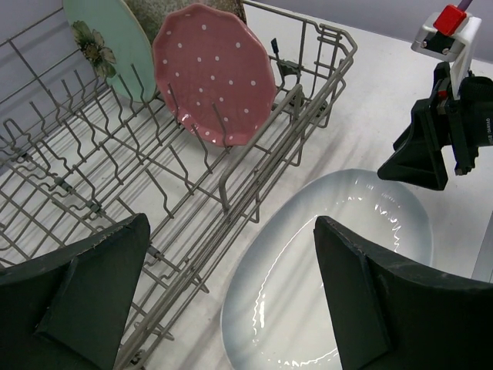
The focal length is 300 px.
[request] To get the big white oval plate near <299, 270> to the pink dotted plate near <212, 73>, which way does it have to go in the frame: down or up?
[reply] up
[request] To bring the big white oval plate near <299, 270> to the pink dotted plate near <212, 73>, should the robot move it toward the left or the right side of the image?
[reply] left
